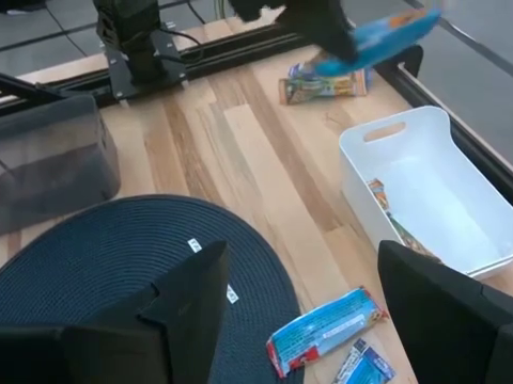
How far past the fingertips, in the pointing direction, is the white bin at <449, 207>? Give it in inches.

about 11.4 inches

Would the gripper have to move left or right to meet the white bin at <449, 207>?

right

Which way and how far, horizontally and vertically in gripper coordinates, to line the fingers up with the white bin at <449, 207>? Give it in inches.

right by 8.0 inches; down by 4.1 inches

